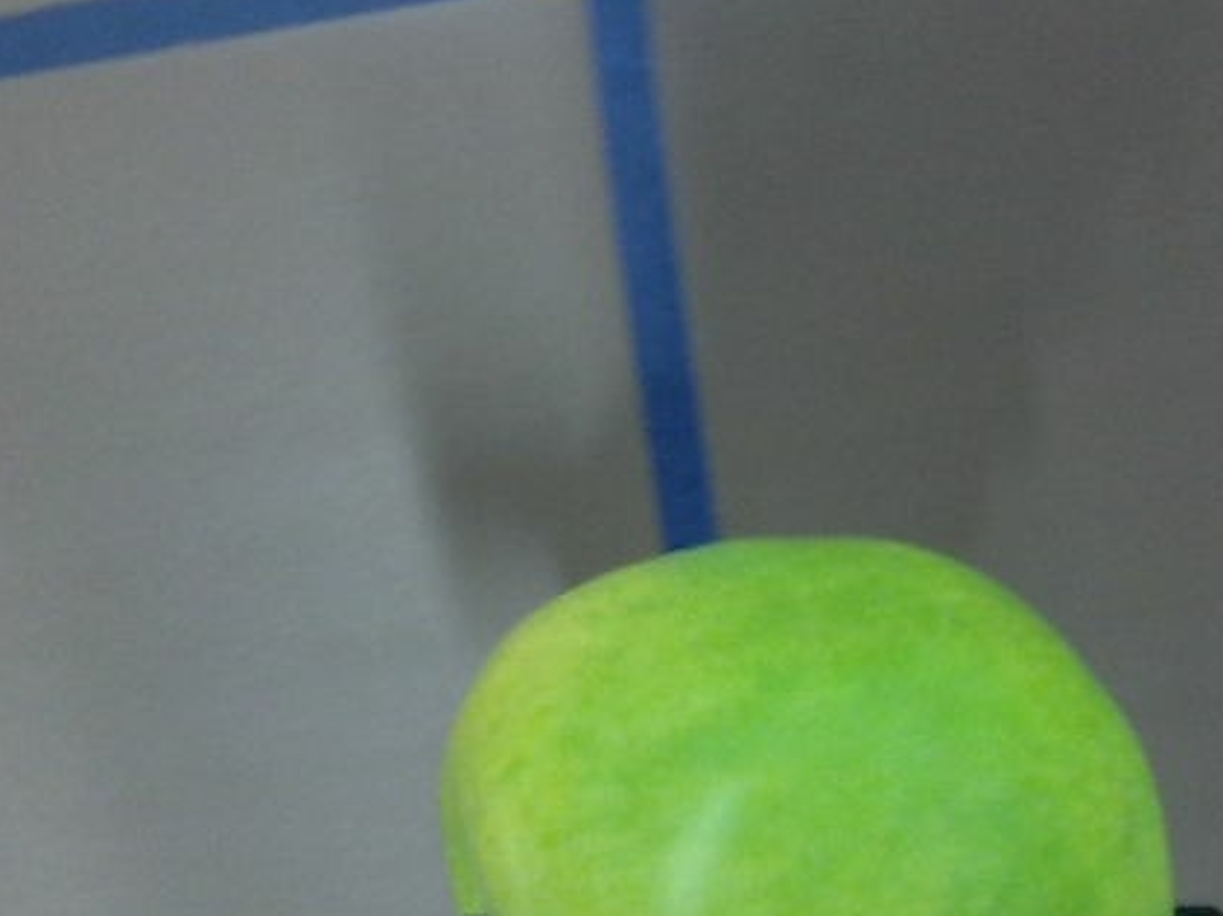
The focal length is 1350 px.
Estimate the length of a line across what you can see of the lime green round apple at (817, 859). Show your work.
Actual size ≈ 8.9 cm
Endpoints: (448, 859), (1169, 859)
Size in pixels = 1169 − 448 = 721 px
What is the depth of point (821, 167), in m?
0.229
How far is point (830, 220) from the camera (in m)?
0.231
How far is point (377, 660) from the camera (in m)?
0.236
